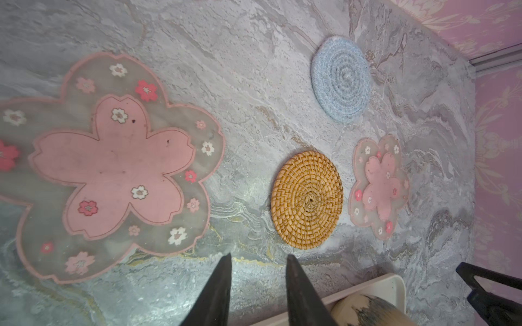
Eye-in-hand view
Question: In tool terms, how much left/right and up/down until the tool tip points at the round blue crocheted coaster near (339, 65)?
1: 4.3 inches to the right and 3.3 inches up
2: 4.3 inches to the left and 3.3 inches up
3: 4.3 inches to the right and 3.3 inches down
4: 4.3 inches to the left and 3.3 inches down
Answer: 1: 4.3 inches to the right and 3.3 inches up

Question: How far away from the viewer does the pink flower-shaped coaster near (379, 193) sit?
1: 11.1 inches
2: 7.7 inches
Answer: 1: 11.1 inches

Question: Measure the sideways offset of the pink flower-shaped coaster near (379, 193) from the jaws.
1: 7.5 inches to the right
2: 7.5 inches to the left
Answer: 1: 7.5 inches to the right

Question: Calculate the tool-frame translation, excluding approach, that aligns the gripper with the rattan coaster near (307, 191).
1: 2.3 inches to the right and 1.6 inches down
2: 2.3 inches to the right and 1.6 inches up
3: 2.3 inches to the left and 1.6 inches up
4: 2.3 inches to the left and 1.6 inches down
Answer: 1: 2.3 inches to the right and 1.6 inches down

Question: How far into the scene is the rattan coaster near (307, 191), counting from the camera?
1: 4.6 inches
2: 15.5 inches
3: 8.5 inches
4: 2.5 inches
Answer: 3: 8.5 inches

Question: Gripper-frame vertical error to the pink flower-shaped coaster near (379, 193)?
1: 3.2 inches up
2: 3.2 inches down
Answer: 2: 3.2 inches down

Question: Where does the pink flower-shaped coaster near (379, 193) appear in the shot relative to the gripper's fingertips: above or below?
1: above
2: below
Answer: 1: above

